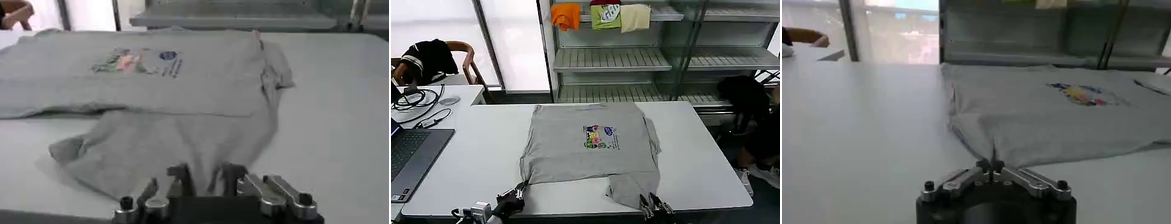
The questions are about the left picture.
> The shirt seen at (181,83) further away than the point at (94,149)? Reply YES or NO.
YES
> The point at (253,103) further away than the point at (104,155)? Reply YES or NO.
YES
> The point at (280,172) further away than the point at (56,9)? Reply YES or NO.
NO
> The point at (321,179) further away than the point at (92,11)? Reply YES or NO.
NO
